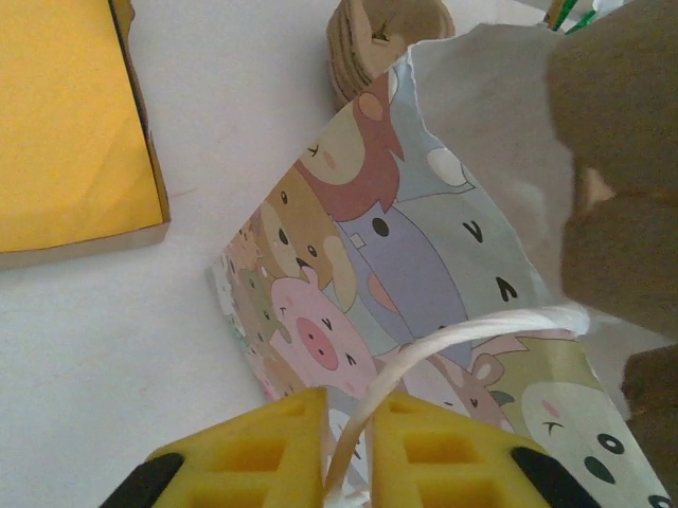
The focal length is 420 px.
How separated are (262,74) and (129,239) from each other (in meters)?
0.196

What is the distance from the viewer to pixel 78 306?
273mm

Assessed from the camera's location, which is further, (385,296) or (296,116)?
(296,116)

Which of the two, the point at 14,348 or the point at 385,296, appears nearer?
the point at 385,296

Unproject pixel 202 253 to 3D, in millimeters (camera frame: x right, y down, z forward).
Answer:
(-104, 0, 317)

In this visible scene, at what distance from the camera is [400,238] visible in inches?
5.04

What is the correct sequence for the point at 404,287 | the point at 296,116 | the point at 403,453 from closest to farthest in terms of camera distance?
the point at 403,453
the point at 404,287
the point at 296,116

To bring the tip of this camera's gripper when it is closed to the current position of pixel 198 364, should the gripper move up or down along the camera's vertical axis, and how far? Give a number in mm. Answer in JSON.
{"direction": "down", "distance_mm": 46}

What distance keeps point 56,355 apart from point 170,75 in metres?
0.221

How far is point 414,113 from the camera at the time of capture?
0.104m

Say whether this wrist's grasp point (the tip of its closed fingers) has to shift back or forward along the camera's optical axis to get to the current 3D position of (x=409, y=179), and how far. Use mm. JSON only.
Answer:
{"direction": "forward", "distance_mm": 23}

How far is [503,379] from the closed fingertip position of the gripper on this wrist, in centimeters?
4.6

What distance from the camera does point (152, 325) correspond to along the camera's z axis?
29.2 centimetres

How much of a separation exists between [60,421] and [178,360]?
0.251 feet

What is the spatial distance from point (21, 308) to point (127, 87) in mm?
164

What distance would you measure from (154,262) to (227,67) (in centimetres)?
17.9

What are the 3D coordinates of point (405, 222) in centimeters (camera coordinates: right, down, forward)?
(2.0, -0.9, 12.4)

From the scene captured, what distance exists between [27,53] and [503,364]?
33.3 centimetres

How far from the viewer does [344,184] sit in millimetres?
140

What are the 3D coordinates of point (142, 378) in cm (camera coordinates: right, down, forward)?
(-13.5, 8.6, 28.4)

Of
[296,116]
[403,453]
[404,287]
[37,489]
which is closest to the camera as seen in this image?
[403,453]

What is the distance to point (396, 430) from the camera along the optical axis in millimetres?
70

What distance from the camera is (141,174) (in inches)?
11.20

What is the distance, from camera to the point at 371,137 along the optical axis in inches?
4.75

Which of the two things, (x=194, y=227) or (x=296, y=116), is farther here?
(x=296, y=116)

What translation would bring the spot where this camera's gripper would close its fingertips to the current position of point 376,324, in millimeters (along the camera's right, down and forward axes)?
(12, -9, 58)

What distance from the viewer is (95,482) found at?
0.261m
